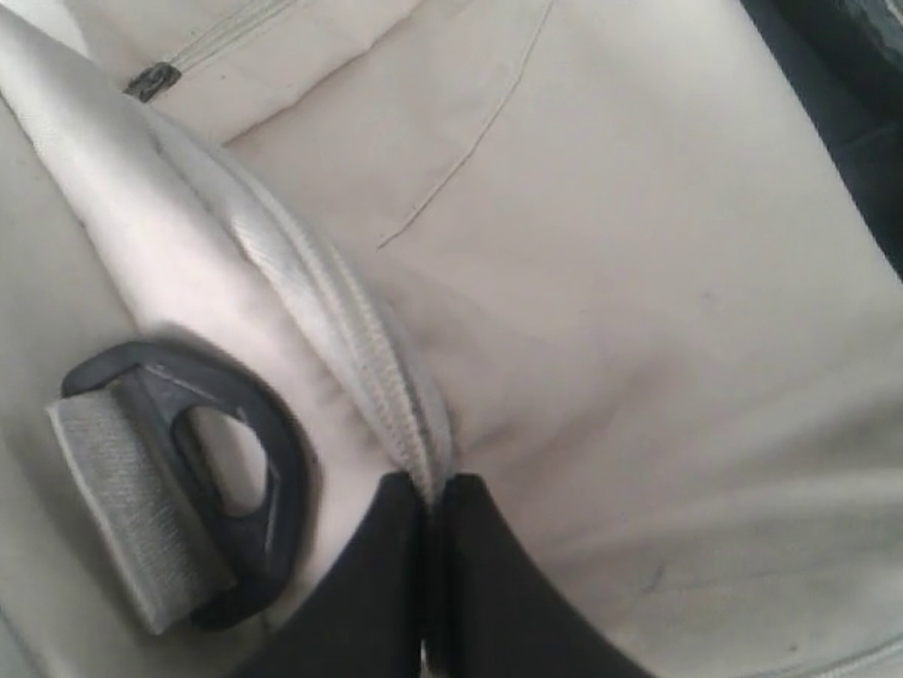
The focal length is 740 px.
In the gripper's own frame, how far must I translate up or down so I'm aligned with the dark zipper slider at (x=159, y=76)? 6.2 centimetres up
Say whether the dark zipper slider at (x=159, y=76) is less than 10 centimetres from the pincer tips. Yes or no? no
